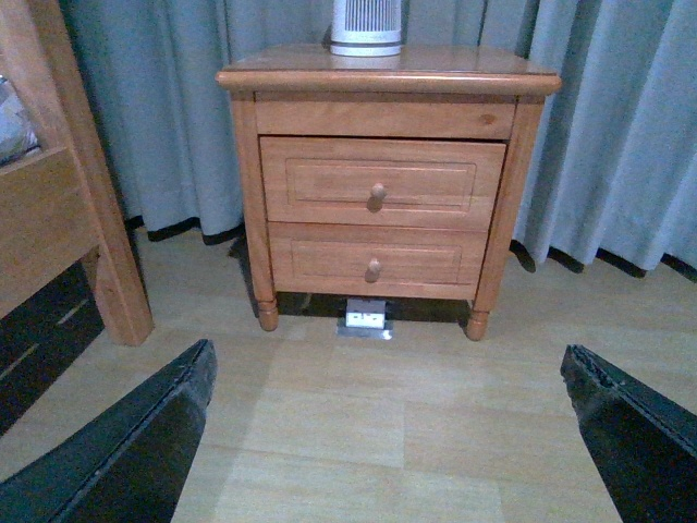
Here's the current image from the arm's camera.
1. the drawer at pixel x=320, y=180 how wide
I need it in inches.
5.3 in
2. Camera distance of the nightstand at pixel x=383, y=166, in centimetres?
64.4 cm
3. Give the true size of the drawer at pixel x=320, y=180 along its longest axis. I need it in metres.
0.353 m
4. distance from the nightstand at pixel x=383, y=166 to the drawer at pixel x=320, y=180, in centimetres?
9.8 cm
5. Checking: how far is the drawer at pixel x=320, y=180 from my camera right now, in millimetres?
662 mm
